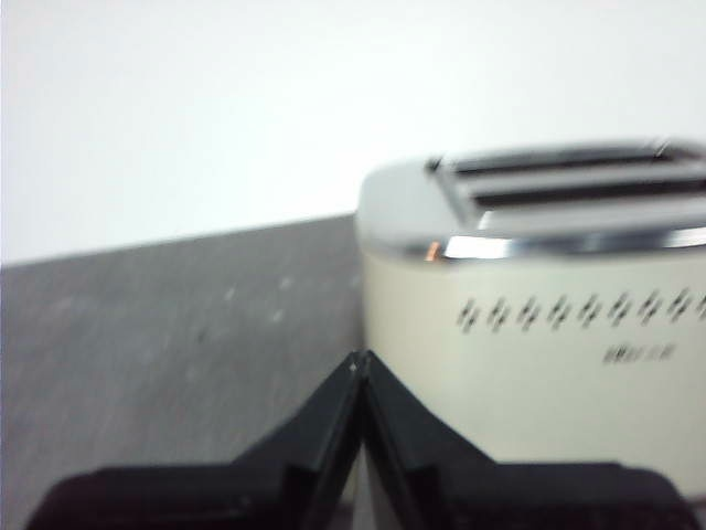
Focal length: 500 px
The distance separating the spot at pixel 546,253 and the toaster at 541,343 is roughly 4.5 cm.
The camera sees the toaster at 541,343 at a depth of 22.7 cm.
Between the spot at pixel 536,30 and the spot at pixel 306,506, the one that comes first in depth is the spot at pixel 306,506.
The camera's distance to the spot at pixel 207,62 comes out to 62.3 cm.
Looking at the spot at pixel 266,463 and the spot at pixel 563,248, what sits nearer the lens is the spot at pixel 266,463.
